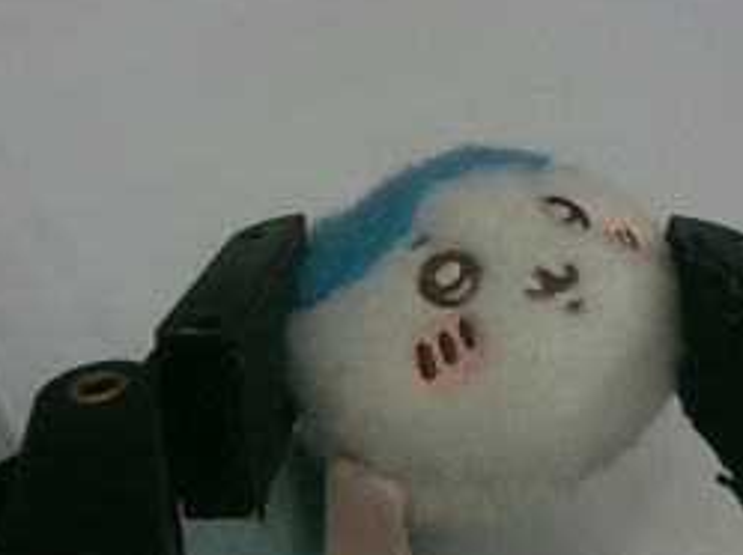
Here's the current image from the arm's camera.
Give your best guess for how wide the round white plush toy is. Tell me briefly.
Close to 50 millimeters.
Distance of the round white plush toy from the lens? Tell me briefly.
It's 72 millimeters away.
